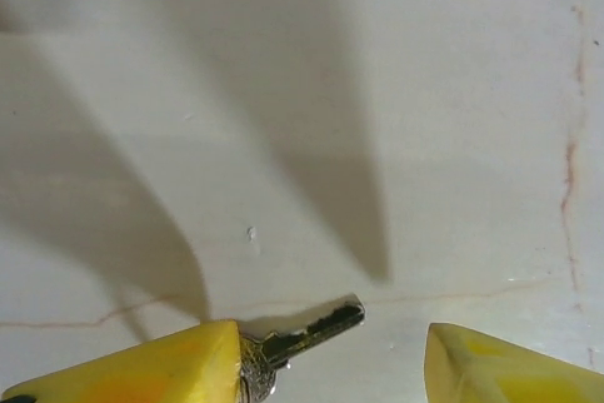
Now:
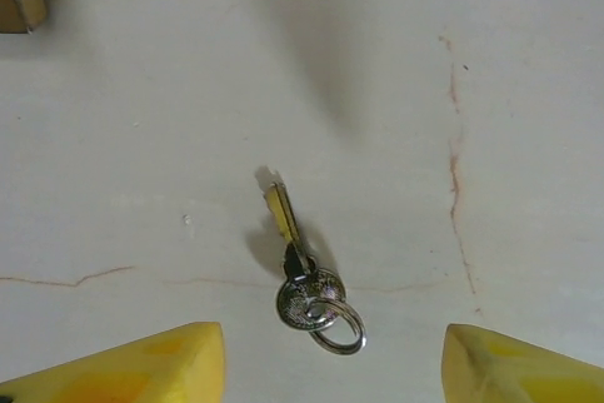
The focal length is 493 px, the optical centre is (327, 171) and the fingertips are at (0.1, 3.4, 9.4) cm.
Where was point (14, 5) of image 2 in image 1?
out of view
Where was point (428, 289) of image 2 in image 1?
[528, 290]
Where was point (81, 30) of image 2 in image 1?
out of view
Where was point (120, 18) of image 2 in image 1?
out of view
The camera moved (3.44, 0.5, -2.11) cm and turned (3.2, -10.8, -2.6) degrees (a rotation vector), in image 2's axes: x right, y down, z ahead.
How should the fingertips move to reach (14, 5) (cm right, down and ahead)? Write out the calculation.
In image 1: out of view, so can't triangulate
Depth ≈ 9.1 cm
Right of the camera = (x - centre x) * depth / focal length = (14 - 327) * 9.1 / 493 = -5.8 cm
Down from the camera = (y - centre y) * depth / focal length = (5 - 171) * 9.1 / 493 = -3.1 cm
Offset = (right, down, depth) - fingertips = (-5.8, -3.1, 9.1) - (0.1, 3.4, 9.4) = (-5.9, -6.5, -0.3) cm
Between the fingers? no
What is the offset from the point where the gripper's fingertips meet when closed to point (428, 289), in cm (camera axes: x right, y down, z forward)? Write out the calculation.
In image 1: (528, 290)
Lens distortion: small
With the camera's turn undone = (528, 290) rotated by (-3.2, 10.8, 2.6) degrees = (644, 346)
Disparity in x = 644 - 428 = 216 px
Pixels from centre = 644 - 327 = 317 px
Depth = (focal length * move right - pixels from centre * move ahead) / disparity = (493 * 3.44 - 317 * (-2.11)) / 216 = (1695.92 - (-668.87)) / 216 = 2364.79 / 216 = 10.9 cm
Right of the camera = (x - centre x) * depth / focal length = (428 - 327) * 10.9 / 493 = 2.2 cm
Down from the camera = (y - centre y) * depth / focal length = (289 - 171) * 10.9 / 493 = 2.6 cm
Offset = (right, down, depth) - fingertips = (2.2, 2.6, 10.9) - (0.1, 3.4, 9.4) = (2.1, -0.8, 1.5) cm
Between the fingers? no
